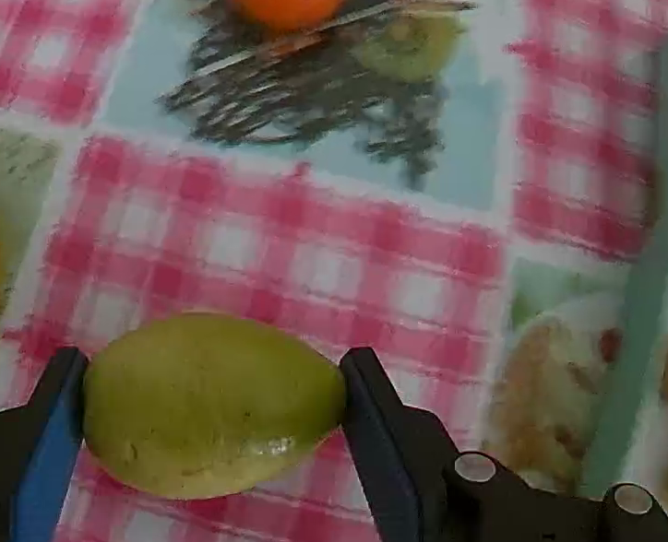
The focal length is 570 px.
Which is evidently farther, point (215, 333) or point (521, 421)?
point (521, 421)

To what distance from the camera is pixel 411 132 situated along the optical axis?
0.156 metres

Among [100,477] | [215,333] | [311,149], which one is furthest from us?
[311,149]

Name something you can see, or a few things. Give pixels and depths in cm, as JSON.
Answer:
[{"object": "smooth oval green fruit", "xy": [212, 405], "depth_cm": 9.7}, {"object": "white teal-rimmed tray", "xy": [664, 283], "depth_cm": 13.2}]

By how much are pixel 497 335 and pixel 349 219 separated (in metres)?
0.052

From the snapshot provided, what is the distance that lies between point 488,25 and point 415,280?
0.087 meters

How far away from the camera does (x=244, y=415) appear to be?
3.88 inches

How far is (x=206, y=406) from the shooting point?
97 millimetres

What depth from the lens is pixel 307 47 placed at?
15.7cm

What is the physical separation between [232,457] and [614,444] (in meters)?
0.098

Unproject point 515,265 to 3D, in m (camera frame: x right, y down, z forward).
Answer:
(0.051, -0.001, 0.154)

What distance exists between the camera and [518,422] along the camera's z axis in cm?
14.8

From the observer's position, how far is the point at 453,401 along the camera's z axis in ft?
0.479

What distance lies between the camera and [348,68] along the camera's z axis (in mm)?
157

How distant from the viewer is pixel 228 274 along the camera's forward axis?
14.3 centimetres

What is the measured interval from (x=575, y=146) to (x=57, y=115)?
0.514ft

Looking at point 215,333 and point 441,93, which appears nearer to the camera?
point 215,333

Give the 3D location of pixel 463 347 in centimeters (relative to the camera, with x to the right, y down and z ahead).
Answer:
(3.5, 2.0, 14.8)
